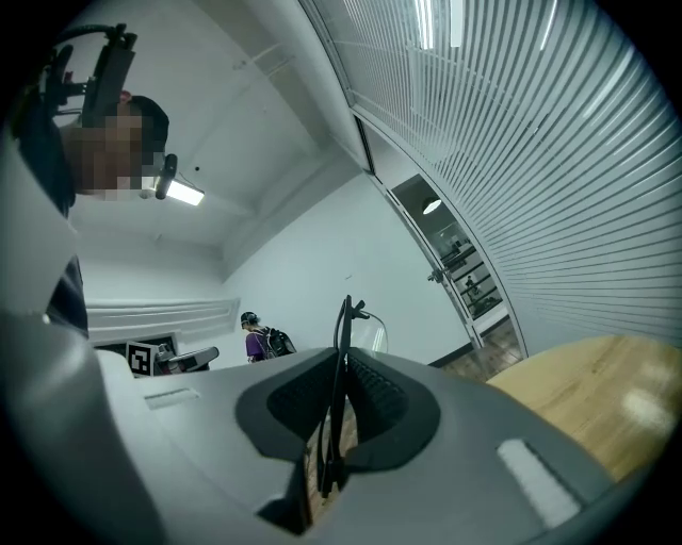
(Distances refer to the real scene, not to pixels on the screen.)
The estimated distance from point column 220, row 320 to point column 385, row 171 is 3.430 metres.
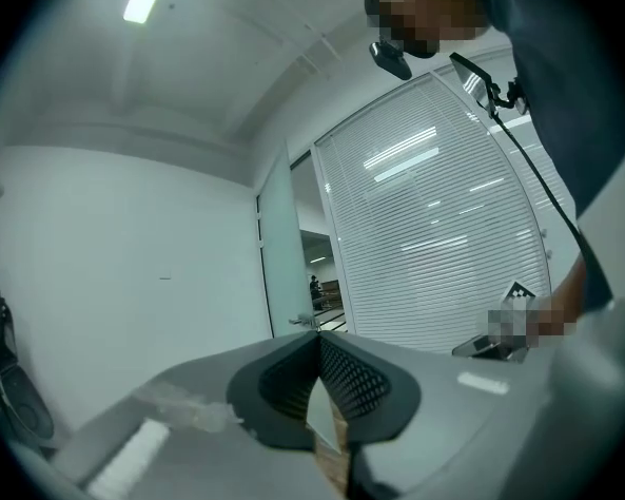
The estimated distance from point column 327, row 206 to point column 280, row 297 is 0.761 metres.
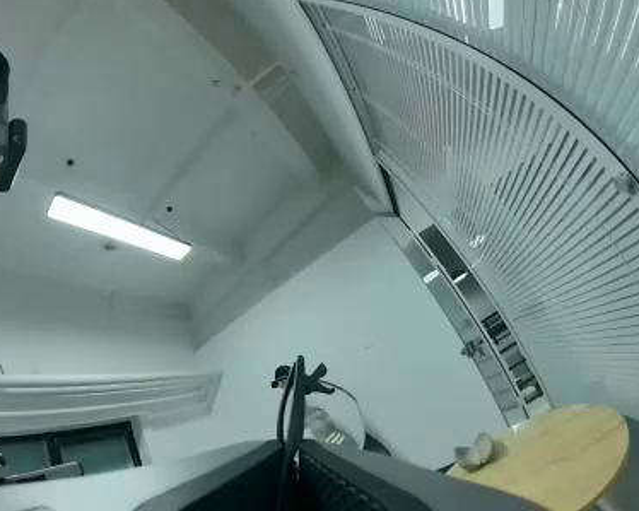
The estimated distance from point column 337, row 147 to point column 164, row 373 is 3.061 metres.
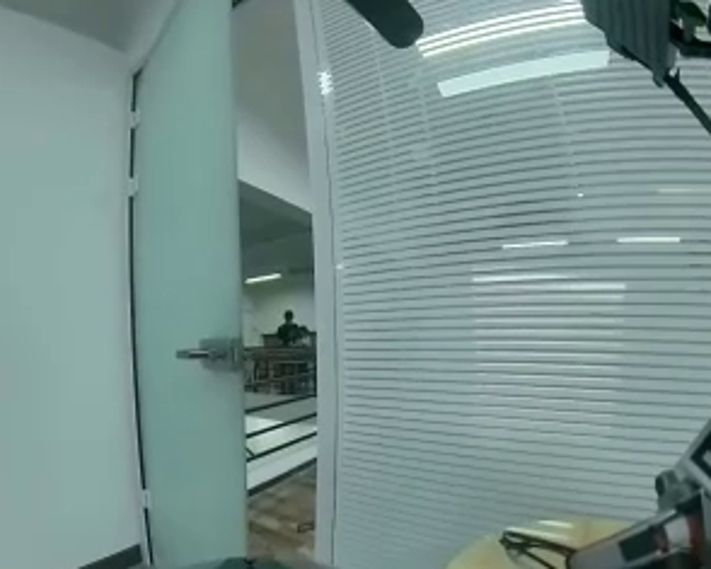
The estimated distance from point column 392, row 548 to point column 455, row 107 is 1.045 metres.
